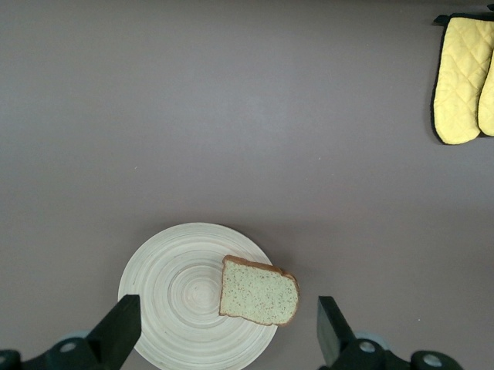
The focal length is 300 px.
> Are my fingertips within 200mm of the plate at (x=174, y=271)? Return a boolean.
false
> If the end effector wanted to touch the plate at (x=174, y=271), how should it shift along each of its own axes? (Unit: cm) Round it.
Measured from the fingertips in the end effector's frame, the plate at (x=174, y=271) lies 13cm left, 12cm down and 37cm forward.
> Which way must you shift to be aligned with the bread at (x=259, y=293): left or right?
I'd say right.
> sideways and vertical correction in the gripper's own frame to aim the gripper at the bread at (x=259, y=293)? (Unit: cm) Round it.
It's 3cm right and 14cm down in the gripper's frame.
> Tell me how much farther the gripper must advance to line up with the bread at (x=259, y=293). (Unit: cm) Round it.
Around 32cm forward.
